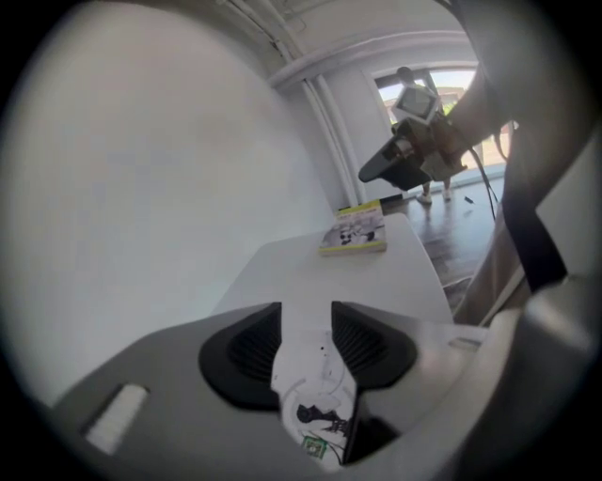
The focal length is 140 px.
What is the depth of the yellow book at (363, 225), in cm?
41.0
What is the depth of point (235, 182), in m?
0.592
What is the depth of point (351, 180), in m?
1.663
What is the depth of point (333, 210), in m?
1.977
